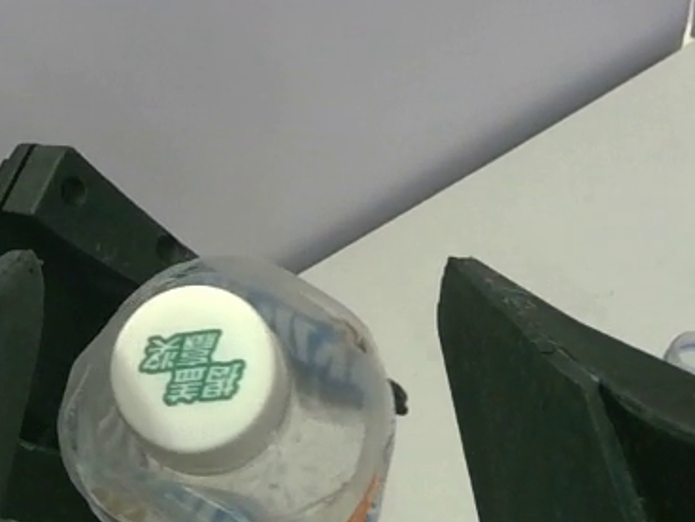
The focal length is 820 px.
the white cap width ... 1.1 inches
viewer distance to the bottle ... 5.6 inches
